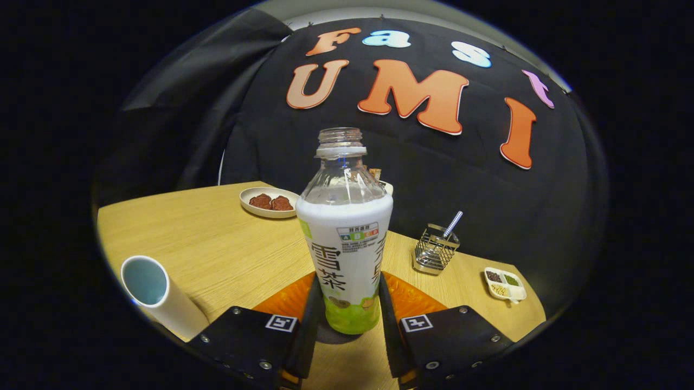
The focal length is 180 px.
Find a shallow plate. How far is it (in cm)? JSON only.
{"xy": [268, 213], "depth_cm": 37.1}
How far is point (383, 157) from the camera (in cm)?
48.8
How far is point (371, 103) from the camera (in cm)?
46.3
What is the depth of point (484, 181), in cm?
38.1
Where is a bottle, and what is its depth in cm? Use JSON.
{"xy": [345, 202], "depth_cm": 8.1}
